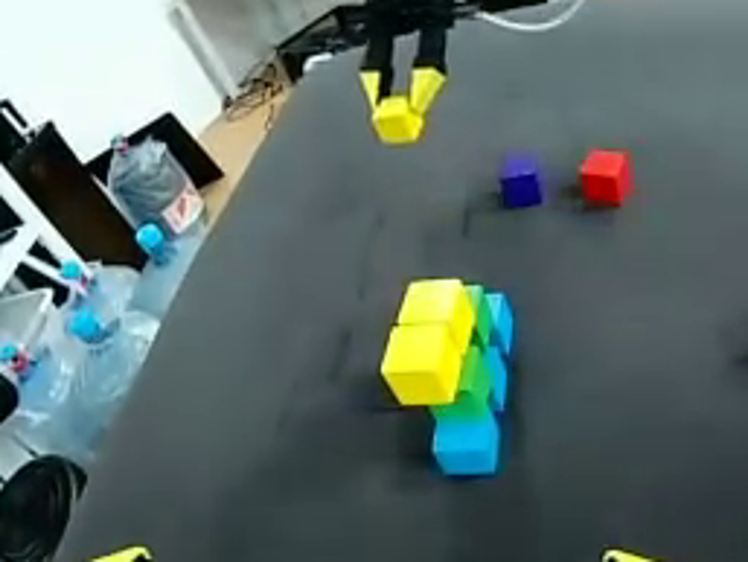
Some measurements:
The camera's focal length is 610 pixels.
the yellow cube seen at (423,359) grip opening: 4.0 centimeters
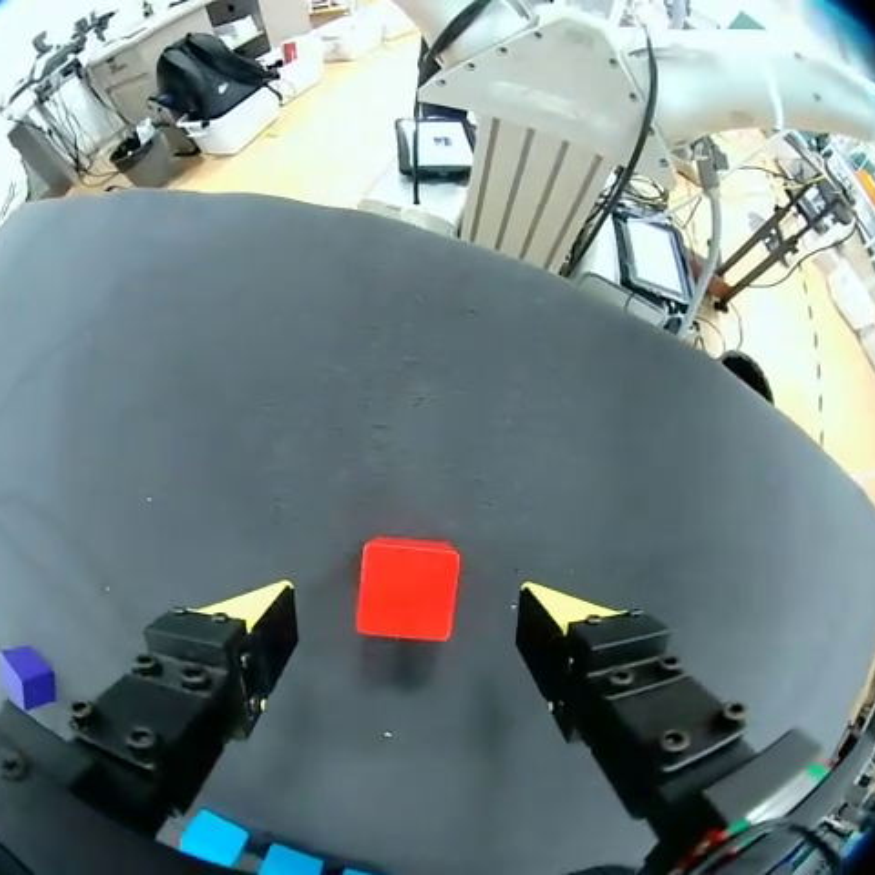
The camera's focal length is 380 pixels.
the cube seen at (409,584) grip opening: 3.0 centimeters
